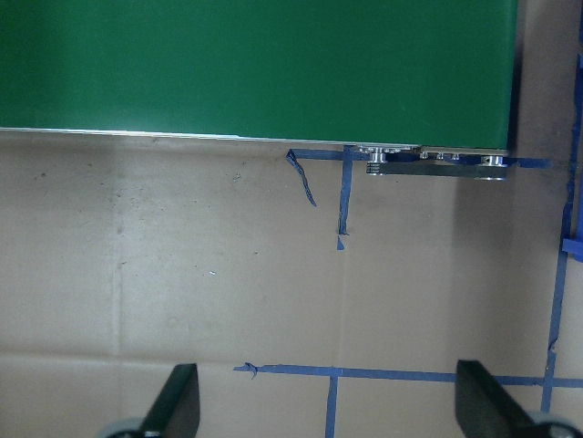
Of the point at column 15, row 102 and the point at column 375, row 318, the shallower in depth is the point at column 15, row 102.
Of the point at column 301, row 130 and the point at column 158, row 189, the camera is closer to the point at column 301, row 130.
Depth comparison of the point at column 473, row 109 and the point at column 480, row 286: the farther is the point at column 480, row 286.
